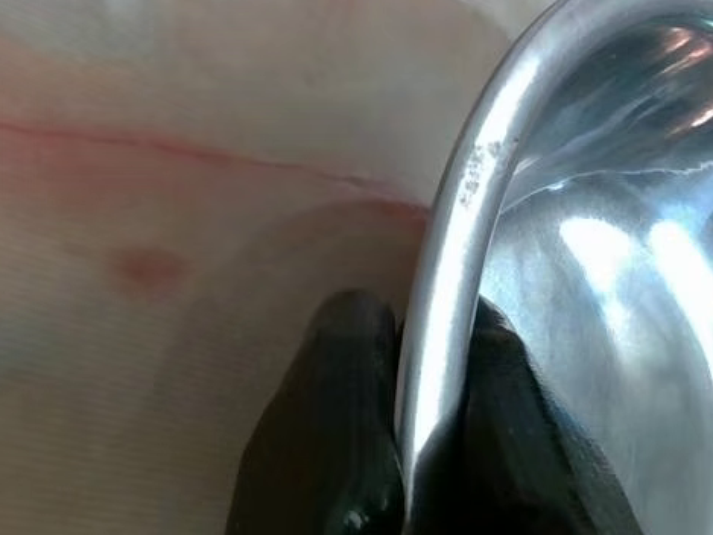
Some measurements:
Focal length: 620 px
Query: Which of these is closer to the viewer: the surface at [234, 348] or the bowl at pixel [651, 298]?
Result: The surface at [234, 348].
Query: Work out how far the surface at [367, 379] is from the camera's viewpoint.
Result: ~64mm.
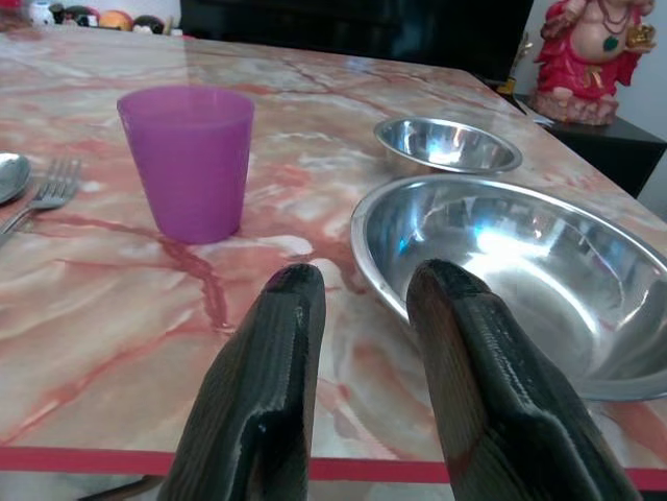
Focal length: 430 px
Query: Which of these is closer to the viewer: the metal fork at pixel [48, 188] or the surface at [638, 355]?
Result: The surface at [638, 355].
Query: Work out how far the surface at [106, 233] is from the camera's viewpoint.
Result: ~270mm.
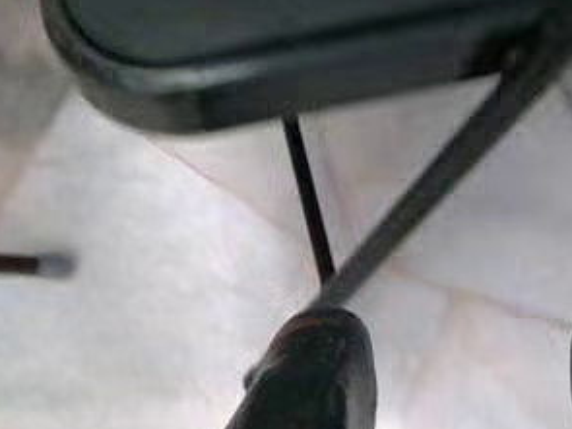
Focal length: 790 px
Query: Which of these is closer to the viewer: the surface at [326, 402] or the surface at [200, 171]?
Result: The surface at [326, 402].
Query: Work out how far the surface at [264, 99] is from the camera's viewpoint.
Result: ~367mm.
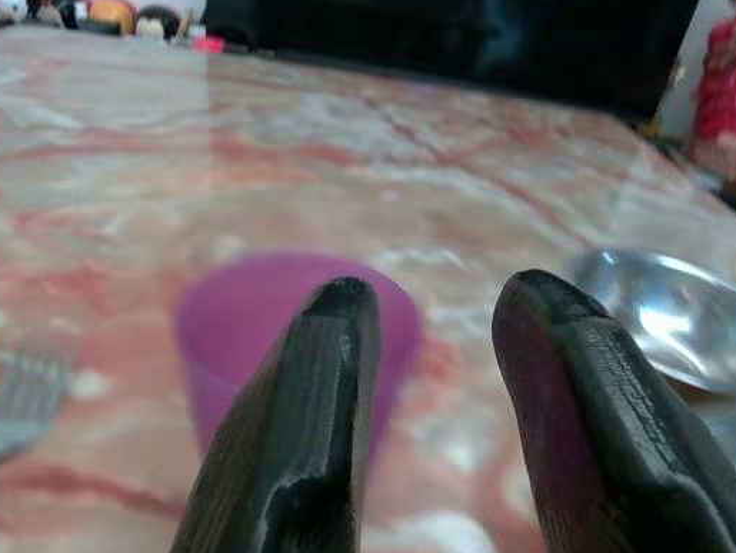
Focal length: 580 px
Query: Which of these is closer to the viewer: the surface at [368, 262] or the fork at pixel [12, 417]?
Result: The fork at pixel [12, 417].
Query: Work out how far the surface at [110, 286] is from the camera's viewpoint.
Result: ~315mm.
